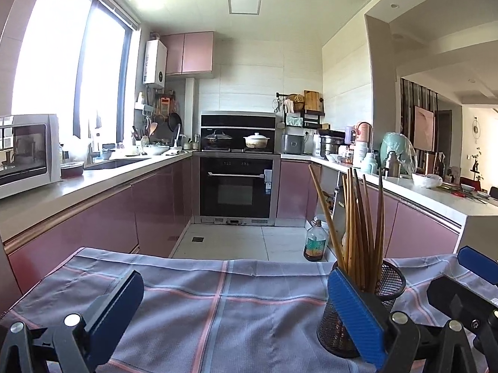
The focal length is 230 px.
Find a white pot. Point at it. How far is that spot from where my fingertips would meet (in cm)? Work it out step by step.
Where the fingertips would meet: pixel (234, 265), depth ≈ 13.1 cm
White pot: pixel (259, 142), depth ≈ 242.8 cm
Ahead = object depth - fingertip depth = 242.8 - 13.1 = 229.7 cm
Right of the fingertips ≈ 25.9 cm
Down from the fingertips ≈ -72.0 cm
Total distance = √(ahead² + right² + down²) = √(229.7² + 25.9² + (-72.0)²) = 242.1 cm
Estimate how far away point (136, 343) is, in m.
0.210
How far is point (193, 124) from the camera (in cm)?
271.5
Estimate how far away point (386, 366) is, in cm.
4.2
